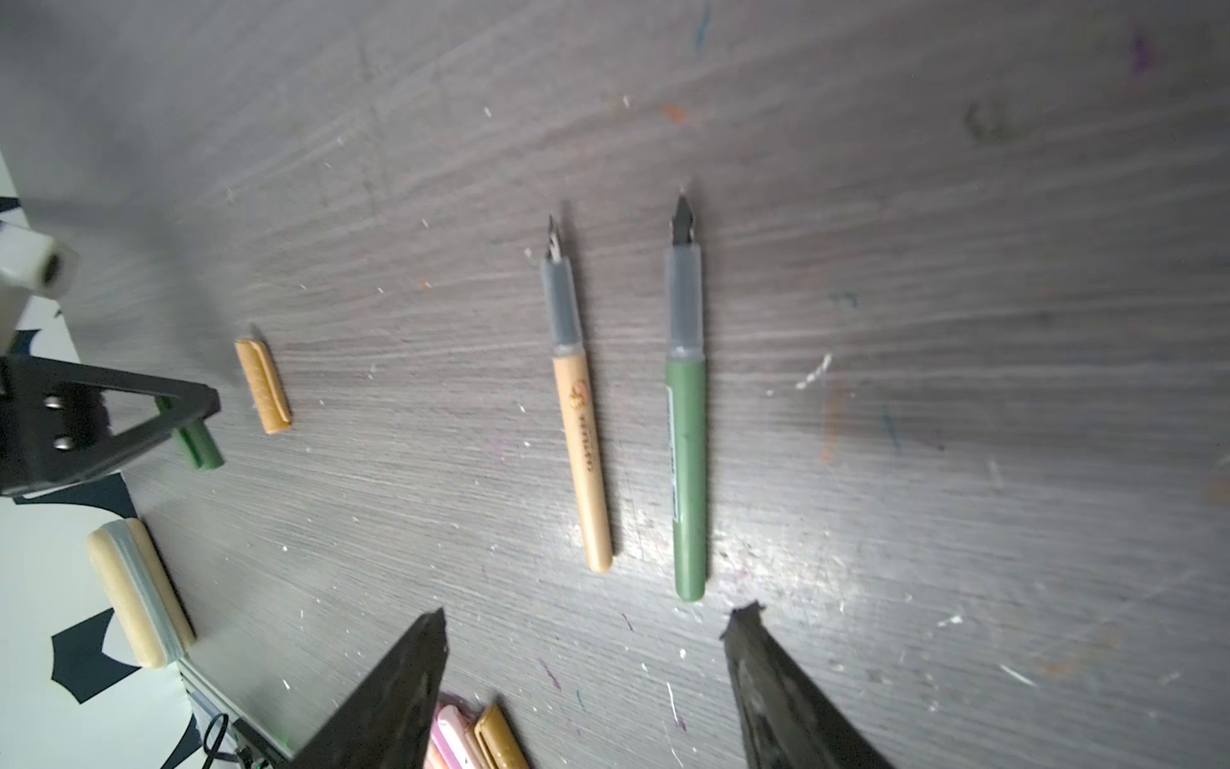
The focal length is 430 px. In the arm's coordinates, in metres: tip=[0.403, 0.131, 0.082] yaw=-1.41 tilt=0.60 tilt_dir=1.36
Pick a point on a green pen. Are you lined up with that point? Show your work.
Green pen: pixel (685, 297)
Spot straight below the gripper: (682, 508)
Offset right in the image ≈ -0.002 m
Offset up in the image ≈ 0.064 m
Image right, in the arm's axes = (cos(yaw), sin(yaw)) = (cos(-1.41), sin(-1.41)) = (0.160, -0.987)
Image up, in the arm's axes = (-sin(yaw), cos(yaw)) = (0.987, 0.160)
Move = offset right · image right + offset up · image up = -0.002 · (0.160, -0.987) + 0.064 · (0.987, 0.160) = (0.063, 0.012) m
Target = tip + move = (0.403, 0.131) + (0.063, 0.012) = (0.466, 0.143) m
Length of the move = √(0.063² + 0.012²) = 0.064 m
Lined up (within 0.02 m)? 0.064 ≥ 0.02, so no
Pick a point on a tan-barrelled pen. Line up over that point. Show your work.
Tan-barrelled pen: pixel (574, 388)
Spot straight below the gripper: (682, 508)
Offset right in the image ≈ -0.038 m
Offset up in the image ≈ 0.035 m
Image right, in the arm's axes = (cos(yaw), sin(yaw)) = (cos(-1.41), sin(-1.41)) = (0.160, -0.987)
Image up, in the arm's axes = (-sin(yaw), cos(yaw)) = (0.987, 0.160)
Move = offset right · image right + offset up · image up = -0.038 · (0.160, -0.987) + 0.035 · (0.987, 0.160) = (0.028, 0.043) m
Target = tip + move = (0.403, 0.131) + (0.028, 0.043) = (0.431, 0.174) m
Length of the move = √(0.028² + 0.043²) = 0.051 m
Lined up already (within 0.02 m)? 0.051 ≥ 0.02, so no
